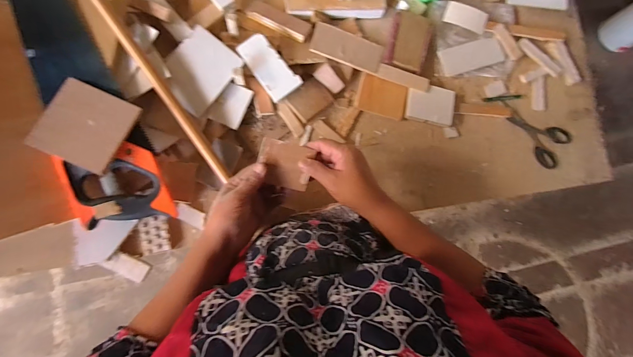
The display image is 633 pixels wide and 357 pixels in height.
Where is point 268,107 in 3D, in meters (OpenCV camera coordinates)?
(-0.078, -0.115, 0.493)

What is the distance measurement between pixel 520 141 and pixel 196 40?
1.916 feet

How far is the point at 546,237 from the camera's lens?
145.0 cm

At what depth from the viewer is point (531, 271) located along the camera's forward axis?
1.379 m

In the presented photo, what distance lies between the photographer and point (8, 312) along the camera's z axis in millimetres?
1096

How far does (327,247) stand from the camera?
0.359 m

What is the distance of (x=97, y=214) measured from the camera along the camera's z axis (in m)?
0.399

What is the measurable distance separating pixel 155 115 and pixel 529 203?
1.589 meters

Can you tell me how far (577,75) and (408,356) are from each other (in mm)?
677

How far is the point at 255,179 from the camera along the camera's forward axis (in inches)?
15.59

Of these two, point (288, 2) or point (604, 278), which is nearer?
point (288, 2)

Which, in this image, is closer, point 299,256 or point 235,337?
point 235,337

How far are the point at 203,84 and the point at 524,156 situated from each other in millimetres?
572

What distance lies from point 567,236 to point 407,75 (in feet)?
4.775

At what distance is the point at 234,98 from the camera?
47.6cm

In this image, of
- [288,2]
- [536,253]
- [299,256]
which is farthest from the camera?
[536,253]

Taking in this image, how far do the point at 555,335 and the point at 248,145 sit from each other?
1.449 feet

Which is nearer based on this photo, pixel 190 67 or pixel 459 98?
pixel 190 67

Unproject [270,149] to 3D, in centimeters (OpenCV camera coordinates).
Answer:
(-6.2, -3.8, 40.7)

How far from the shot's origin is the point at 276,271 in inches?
13.65

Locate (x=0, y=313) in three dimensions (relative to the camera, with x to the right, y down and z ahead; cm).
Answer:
(-112.3, 47.8, 108.6)

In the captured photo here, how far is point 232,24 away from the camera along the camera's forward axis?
46.4 centimetres

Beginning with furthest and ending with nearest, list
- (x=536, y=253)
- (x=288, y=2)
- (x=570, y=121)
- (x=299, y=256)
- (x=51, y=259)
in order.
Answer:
(x=536, y=253), (x=570, y=121), (x=288, y=2), (x=51, y=259), (x=299, y=256)
